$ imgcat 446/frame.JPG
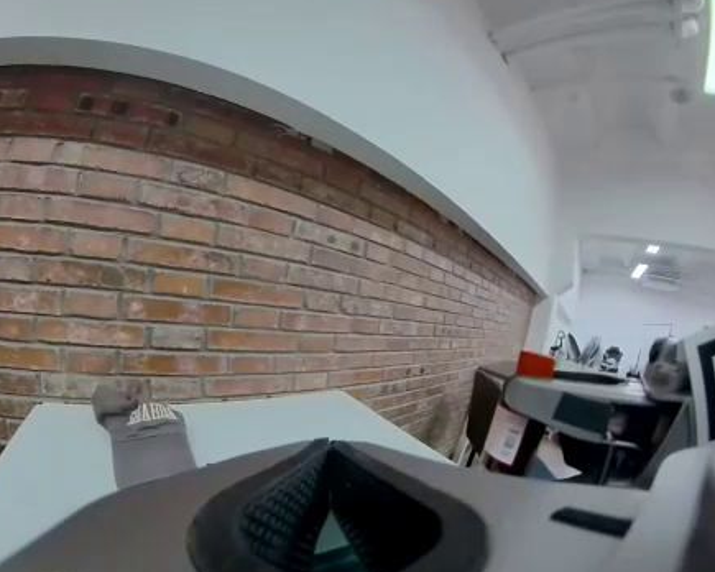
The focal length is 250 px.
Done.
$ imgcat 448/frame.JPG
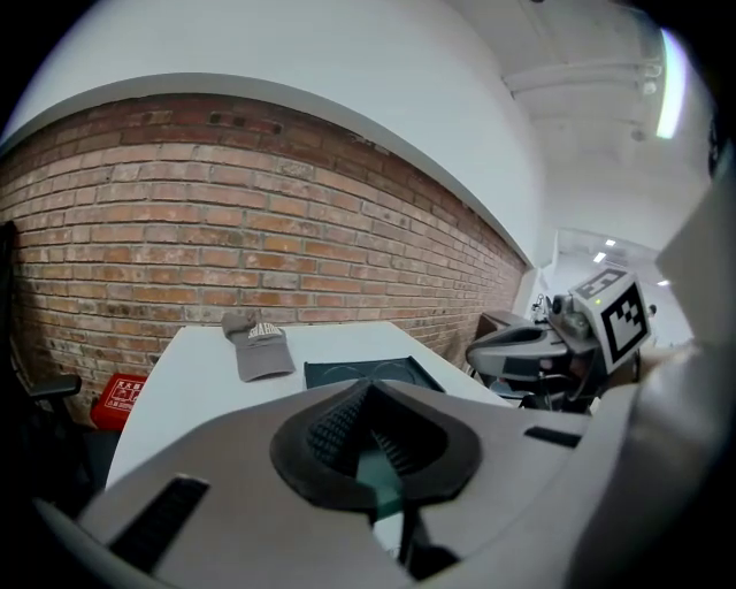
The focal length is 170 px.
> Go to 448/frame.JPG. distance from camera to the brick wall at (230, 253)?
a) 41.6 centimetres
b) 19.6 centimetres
a
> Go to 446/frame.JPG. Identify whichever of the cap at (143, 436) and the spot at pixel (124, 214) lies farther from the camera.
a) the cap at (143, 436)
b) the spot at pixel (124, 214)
b
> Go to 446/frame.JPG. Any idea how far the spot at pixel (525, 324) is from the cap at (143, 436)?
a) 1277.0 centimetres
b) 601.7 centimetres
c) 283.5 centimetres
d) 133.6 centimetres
c
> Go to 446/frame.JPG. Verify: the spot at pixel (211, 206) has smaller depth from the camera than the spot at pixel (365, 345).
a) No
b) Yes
b
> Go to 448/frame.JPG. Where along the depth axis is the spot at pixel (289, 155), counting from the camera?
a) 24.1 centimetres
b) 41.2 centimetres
b
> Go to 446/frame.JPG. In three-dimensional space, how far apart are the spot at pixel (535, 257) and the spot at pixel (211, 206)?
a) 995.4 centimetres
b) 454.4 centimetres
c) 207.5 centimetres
c
